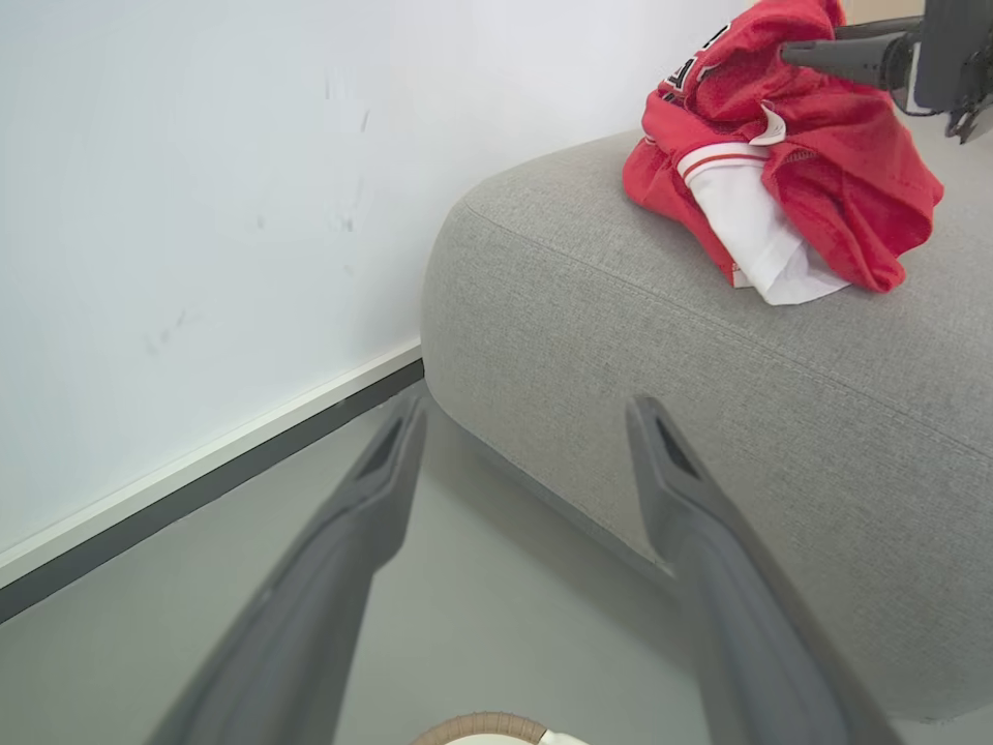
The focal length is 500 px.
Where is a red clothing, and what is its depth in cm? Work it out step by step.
Location: (822, 176)
Endpoints: (704, 44), (839, 290)
Apparent size = √((839 − 704)² + (290 − 44)²) = 281 px
True size ≈ 18.7 cm
Distance = focal length × true size ÷ apparent size = 500 × 18.7 ÷ 281 = 33.3 cm
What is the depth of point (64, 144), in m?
0.309
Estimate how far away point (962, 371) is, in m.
0.285
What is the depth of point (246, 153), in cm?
40.1
